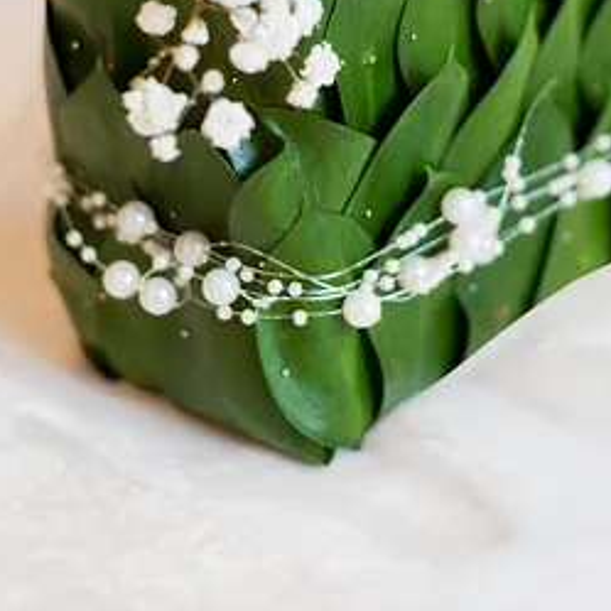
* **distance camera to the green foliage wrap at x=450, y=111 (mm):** 541
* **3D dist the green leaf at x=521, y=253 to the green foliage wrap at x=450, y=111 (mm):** 50
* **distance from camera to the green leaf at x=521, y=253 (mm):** 575
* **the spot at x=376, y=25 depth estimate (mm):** 523
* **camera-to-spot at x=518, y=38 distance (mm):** 554
